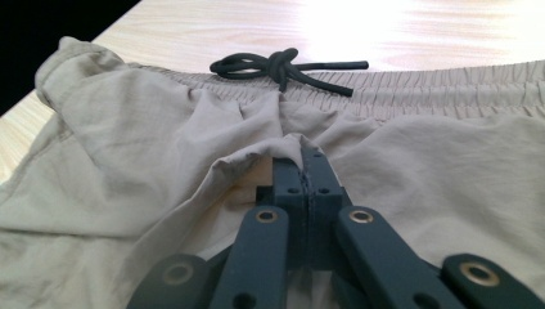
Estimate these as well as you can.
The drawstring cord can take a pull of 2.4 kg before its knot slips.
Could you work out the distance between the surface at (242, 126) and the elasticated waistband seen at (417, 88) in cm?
In the real scene, the surface at (242, 126) and the elasticated waistband seen at (417, 88) are separated by 11.9 cm, point to point.
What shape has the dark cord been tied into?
A looped bow or knot
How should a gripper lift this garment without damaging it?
Pinch a fold of the fabric gently and raise it slowly so that it doesn't snag or tear.
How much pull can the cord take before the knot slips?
2.4 kg
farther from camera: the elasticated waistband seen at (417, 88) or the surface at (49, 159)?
In terms of distance to the camera, between the elasticated waistband seen at (417, 88) and the surface at (49, 159) the larger belongs to the surface at (49, 159).
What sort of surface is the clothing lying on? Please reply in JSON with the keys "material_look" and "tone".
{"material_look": "wood grain", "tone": "light"}
